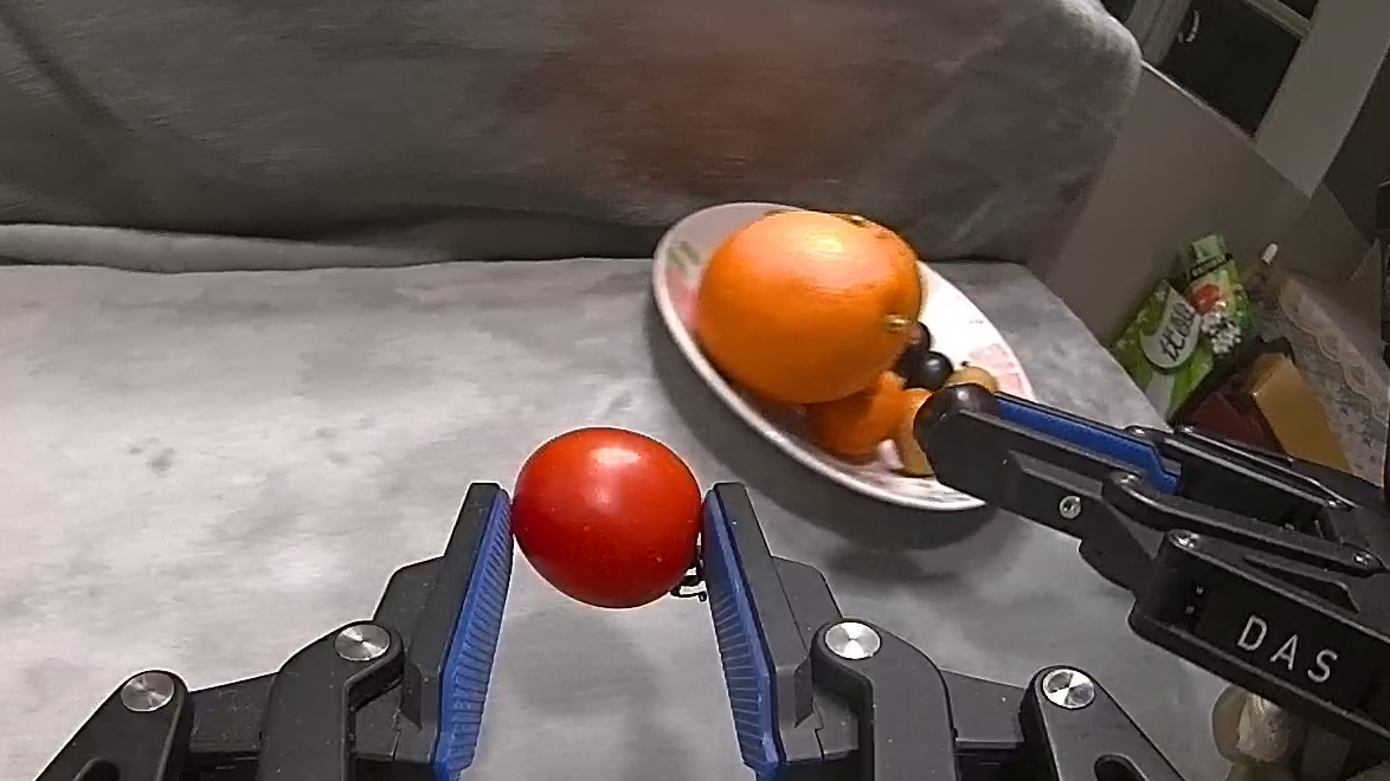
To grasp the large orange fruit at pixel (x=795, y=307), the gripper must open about 7.3 centimetres.
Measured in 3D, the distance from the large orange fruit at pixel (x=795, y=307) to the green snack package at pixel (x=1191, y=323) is 70.2 centimetres.
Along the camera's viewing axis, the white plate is 32.8 centimetres out.
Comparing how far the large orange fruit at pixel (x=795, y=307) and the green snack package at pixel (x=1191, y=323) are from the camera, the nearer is the large orange fruit.
